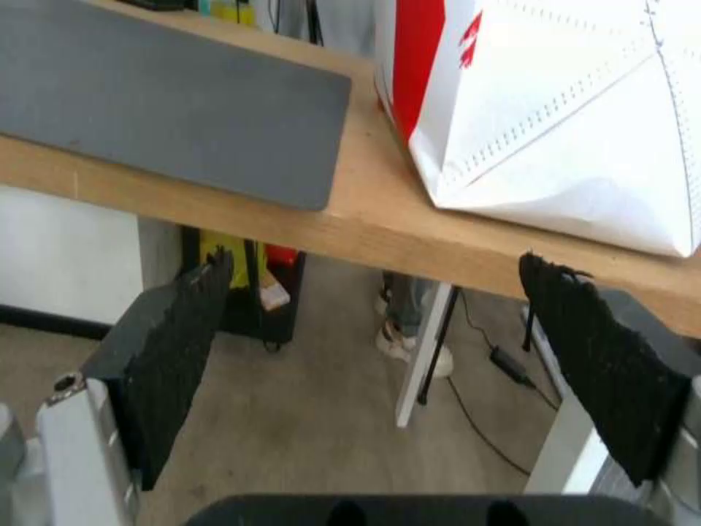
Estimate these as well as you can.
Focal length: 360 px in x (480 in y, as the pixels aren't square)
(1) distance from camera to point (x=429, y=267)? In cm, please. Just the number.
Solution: 21.1
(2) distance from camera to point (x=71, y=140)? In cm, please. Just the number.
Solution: 19.8
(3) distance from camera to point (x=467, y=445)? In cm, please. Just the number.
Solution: 110.3
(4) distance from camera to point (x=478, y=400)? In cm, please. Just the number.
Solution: 123.8
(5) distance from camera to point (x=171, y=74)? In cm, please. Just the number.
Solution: 33.2
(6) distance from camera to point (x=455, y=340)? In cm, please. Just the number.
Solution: 143.1
